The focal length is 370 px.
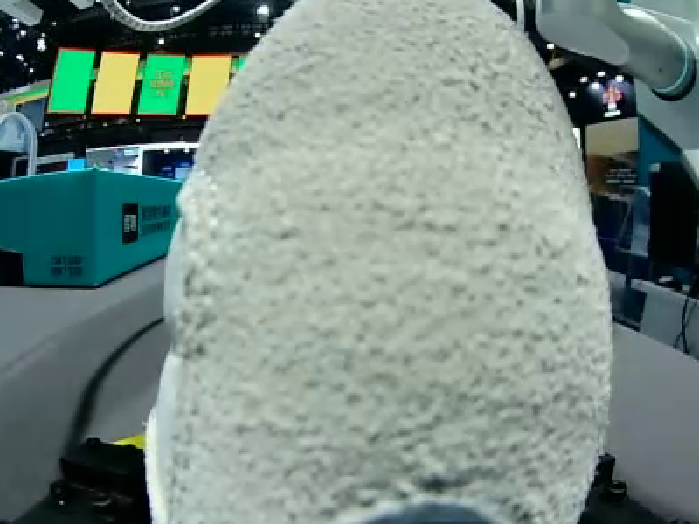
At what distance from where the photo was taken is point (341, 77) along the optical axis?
6.0cm

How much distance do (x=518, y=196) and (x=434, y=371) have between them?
0.030 m

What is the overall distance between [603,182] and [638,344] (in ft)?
15.515

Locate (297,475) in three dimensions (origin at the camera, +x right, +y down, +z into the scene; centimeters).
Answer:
(-0.7, 2.8, 4.3)

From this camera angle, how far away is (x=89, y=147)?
4151 millimetres

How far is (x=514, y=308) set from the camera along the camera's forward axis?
0.164 ft

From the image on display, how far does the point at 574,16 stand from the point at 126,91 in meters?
5.663

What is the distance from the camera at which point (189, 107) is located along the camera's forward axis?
4.635 metres

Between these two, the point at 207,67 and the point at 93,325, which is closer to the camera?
the point at 93,325

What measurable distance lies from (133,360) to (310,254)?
0.693 ft

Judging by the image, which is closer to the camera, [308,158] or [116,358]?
[308,158]

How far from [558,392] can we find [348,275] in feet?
0.120

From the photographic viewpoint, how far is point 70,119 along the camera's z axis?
12.857 feet

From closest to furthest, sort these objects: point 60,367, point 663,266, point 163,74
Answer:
point 60,367, point 663,266, point 163,74

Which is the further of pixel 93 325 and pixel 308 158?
pixel 93 325

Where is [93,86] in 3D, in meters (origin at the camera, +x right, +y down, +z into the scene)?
(-3.670, -2.637, 3.966)

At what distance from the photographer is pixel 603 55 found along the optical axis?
385 millimetres

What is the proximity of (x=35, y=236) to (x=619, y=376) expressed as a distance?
614 millimetres

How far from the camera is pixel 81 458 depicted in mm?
59

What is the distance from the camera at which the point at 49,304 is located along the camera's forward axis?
29.0cm

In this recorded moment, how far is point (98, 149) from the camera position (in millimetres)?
4177

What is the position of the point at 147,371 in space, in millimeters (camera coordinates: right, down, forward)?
(-122, 64, 192)

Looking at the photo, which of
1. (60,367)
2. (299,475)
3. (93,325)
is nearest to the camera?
(299,475)
